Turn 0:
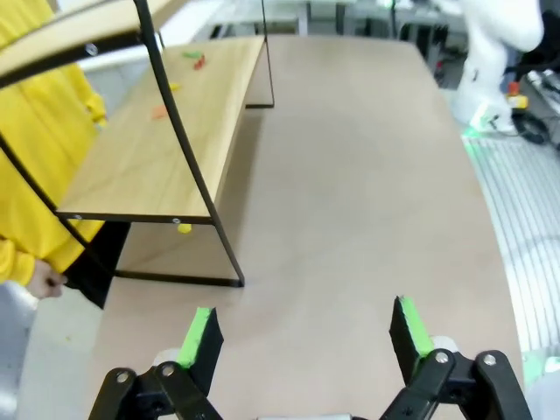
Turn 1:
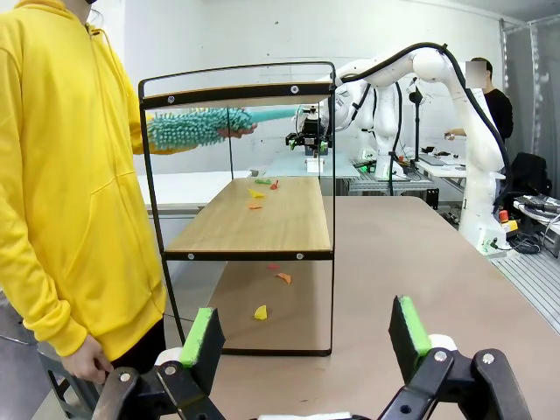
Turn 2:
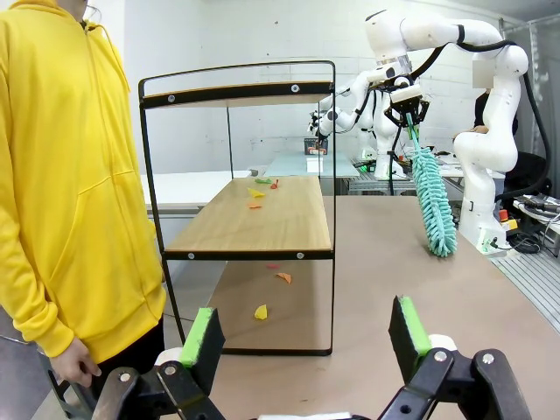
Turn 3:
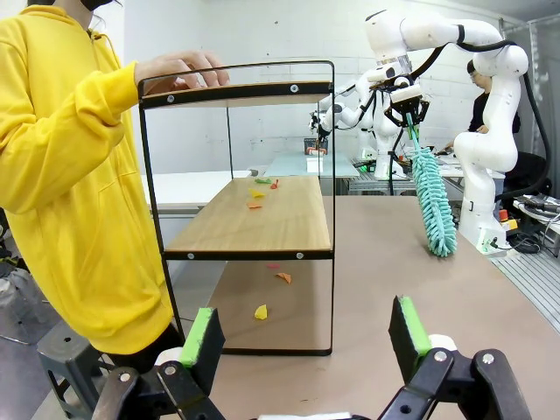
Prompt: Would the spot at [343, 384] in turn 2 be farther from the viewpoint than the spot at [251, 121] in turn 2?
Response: no

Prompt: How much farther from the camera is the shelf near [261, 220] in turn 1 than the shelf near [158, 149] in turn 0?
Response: 10.8 cm

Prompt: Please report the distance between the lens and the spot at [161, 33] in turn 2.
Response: ~205.2 cm

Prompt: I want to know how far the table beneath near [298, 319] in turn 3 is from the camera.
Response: ~48.1 cm

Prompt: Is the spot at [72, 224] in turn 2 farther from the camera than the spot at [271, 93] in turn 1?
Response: yes

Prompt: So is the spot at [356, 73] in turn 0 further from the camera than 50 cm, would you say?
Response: yes

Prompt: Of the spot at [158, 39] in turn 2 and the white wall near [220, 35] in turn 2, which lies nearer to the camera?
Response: the spot at [158, 39] in turn 2

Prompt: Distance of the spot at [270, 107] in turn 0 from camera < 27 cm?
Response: no

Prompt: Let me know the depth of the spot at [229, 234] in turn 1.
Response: ~40.1 cm

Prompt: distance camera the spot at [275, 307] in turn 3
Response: ~51.6 cm

